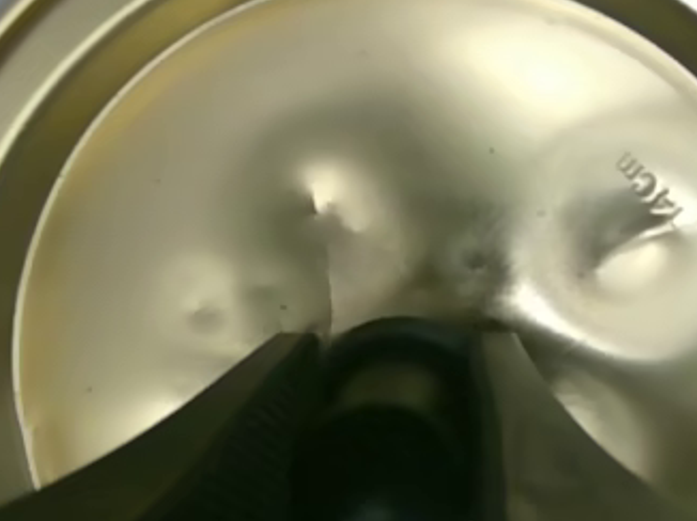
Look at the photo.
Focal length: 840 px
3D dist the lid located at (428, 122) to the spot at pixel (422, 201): 1.3cm
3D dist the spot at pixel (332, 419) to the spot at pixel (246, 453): 2.6cm
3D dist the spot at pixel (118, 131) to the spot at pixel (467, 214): 5.8cm
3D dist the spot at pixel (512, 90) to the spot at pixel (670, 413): 5.8cm
